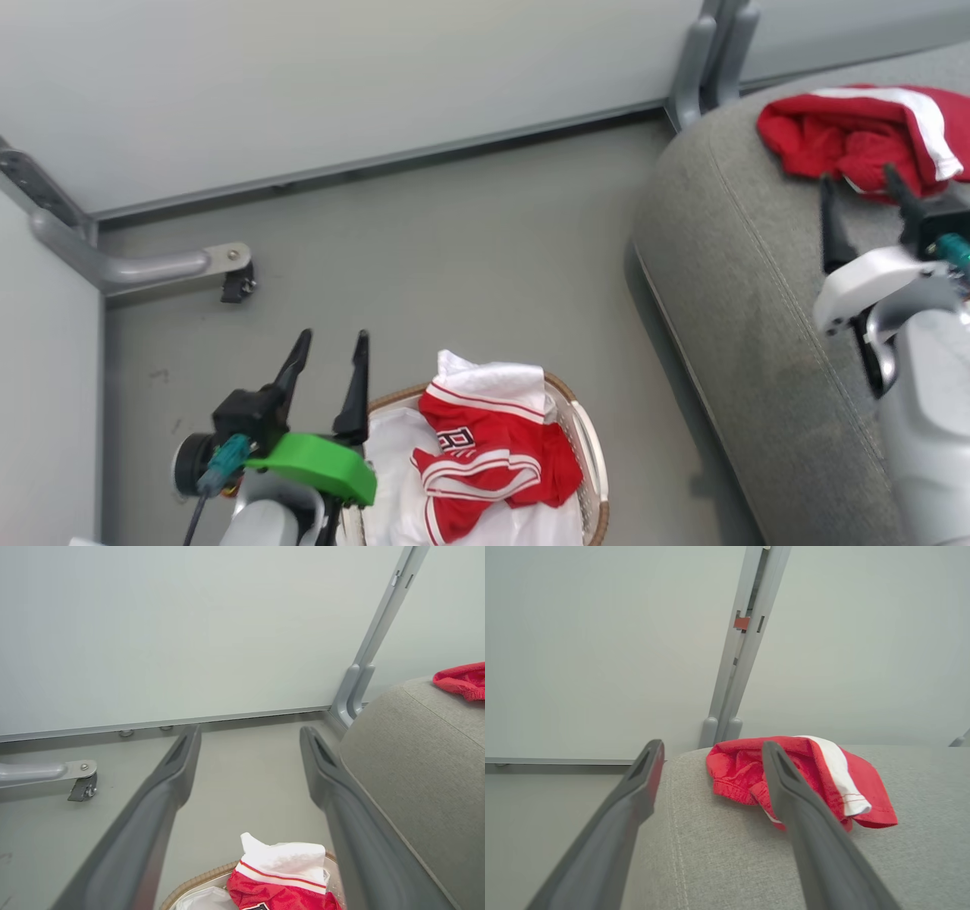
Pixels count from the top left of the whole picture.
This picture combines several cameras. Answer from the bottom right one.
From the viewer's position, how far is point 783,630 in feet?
1.884

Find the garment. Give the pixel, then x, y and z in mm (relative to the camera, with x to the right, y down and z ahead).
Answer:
(817, 777), at (86, 47, 247)

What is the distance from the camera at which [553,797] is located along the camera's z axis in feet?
1.973

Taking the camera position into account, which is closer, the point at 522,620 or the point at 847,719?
the point at 522,620

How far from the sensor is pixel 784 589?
0.522 metres

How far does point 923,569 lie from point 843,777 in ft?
2.042

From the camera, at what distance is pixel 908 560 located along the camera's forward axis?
546 mm

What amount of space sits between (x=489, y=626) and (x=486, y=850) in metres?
0.462

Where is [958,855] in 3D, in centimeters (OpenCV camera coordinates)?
(26.8, 14.7, 29.7)

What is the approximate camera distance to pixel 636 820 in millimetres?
78

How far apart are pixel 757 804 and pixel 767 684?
16.21 inches

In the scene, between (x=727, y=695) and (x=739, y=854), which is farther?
(x=727, y=695)

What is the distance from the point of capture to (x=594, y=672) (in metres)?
0.512

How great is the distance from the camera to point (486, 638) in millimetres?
414

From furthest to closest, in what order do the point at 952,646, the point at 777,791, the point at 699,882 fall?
the point at 952,646, the point at 699,882, the point at 777,791

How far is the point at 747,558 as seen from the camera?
1.552 ft

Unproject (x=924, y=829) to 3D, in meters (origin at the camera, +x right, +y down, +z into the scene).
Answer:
(0.242, 0.125, 0.319)

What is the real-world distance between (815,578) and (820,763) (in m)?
0.457
